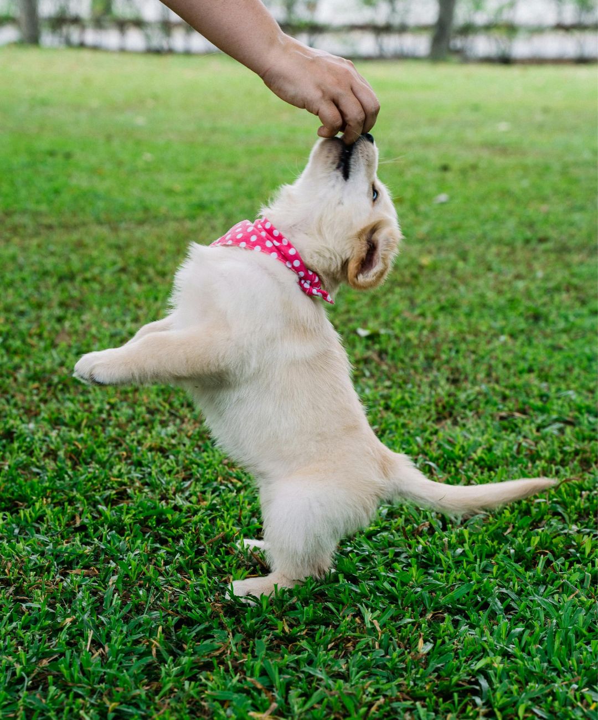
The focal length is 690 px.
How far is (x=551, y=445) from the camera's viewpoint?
3426 mm

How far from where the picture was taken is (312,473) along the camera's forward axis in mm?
2371

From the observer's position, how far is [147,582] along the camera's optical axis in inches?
96.9

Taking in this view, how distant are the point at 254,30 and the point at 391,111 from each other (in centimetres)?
1248

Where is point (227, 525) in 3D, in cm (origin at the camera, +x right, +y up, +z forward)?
(-29, -67, 279)

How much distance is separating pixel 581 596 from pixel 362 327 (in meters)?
2.53

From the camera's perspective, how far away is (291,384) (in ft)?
7.99

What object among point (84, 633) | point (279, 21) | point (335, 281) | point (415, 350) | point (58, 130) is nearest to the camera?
point (84, 633)

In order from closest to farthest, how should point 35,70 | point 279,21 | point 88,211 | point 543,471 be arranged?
point 543,471, point 88,211, point 35,70, point 279,21

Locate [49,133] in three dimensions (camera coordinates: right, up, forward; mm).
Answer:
(-3614, 3277, 10062)

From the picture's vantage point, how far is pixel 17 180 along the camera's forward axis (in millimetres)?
7492

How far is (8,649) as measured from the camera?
6.93 feet

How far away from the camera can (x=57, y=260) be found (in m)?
5.42

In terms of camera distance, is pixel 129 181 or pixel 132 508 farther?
pixel 129 181

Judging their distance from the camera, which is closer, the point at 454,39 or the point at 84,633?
the point at 84,633

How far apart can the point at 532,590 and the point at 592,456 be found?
1119 millimetres

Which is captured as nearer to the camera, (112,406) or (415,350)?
(112,406)

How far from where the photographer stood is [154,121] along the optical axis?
11.9 metres

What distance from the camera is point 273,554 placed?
2455mm

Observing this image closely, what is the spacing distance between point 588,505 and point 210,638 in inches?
67.1

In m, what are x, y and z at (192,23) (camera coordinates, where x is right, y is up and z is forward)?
(-0.37, 1.17, 2.42)

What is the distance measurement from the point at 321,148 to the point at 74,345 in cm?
227

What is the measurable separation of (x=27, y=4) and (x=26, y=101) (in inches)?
509
